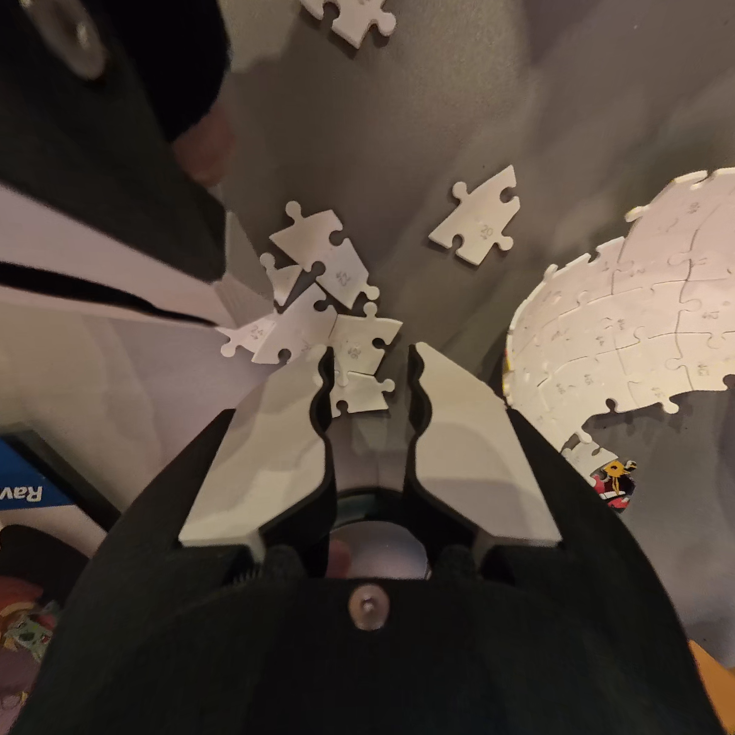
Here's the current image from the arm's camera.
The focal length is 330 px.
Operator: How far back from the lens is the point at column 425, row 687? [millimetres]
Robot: 40
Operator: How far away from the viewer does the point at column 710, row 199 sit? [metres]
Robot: 0.12
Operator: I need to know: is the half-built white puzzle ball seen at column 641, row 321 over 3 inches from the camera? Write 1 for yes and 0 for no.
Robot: 1
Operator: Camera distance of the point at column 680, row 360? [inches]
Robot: 6
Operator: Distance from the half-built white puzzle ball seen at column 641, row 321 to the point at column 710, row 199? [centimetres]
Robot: 6
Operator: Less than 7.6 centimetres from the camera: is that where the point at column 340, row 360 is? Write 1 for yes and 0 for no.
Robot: 0
